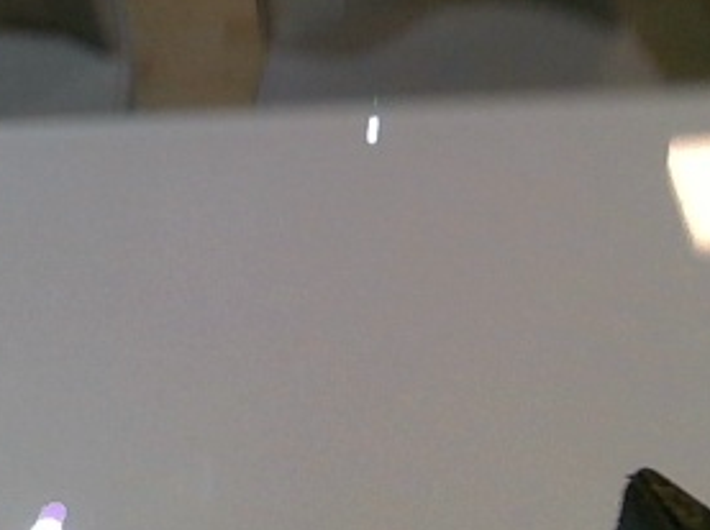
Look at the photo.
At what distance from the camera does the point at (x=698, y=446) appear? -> roughly 48.6 cm
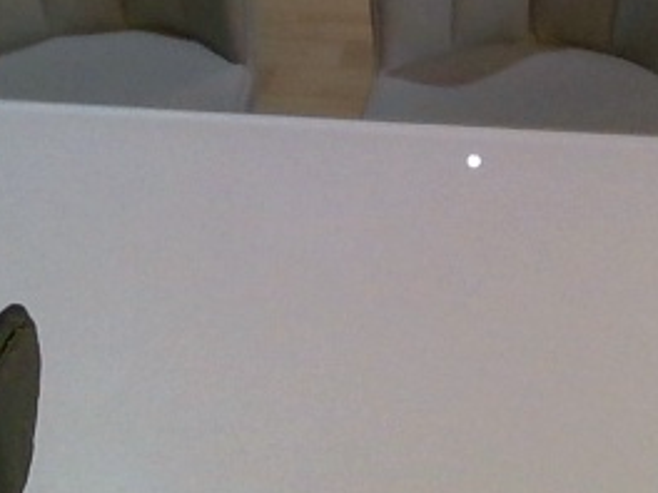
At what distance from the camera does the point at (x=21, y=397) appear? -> roughly 9.9 cm
